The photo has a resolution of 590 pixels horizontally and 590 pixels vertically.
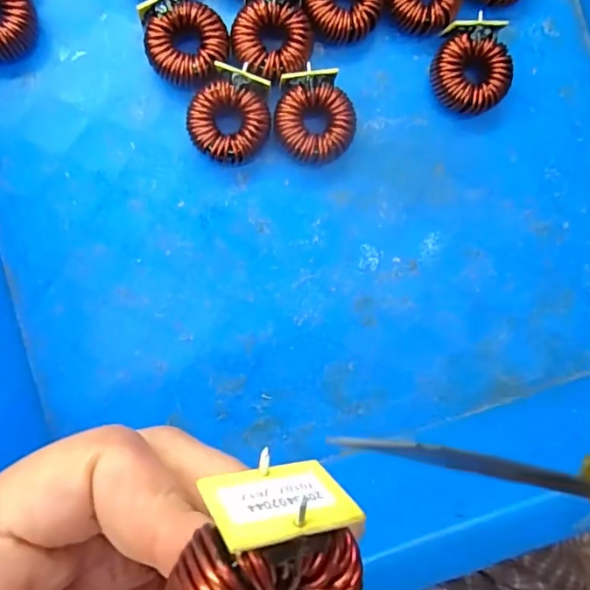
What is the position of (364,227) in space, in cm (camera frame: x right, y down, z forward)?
(3.3, -3.3, 25.3)

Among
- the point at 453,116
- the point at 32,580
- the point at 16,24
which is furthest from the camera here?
the point at 453,116

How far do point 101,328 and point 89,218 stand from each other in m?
0.051

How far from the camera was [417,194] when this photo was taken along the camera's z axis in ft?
0.835

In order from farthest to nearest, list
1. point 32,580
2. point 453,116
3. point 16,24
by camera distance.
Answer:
point 453,116, point 16,24, point 32,580

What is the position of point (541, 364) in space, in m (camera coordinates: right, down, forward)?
(0.118, 0.033, 0.259)

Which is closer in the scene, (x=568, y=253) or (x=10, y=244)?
(x=10, y=244)

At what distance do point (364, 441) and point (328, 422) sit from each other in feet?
0.061

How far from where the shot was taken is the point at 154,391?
245mm

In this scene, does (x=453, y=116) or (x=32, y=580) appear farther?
(x=453, y=116)

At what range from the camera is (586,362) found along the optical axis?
0.855 ft

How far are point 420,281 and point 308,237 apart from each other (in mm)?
58

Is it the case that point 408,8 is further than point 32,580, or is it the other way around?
point 408,8

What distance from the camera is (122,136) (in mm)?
241

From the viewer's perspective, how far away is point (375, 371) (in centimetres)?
25.2

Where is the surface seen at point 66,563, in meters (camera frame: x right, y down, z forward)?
(-0.050, 0.058, 0.119)

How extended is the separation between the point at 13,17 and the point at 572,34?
262 millimetres

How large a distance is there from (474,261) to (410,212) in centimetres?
3.9

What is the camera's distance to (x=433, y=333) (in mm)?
255

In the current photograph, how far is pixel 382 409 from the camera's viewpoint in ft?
0.826

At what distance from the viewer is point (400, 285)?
254 mm

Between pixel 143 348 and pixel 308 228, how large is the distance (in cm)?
9.4

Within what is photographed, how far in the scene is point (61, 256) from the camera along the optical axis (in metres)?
0.239
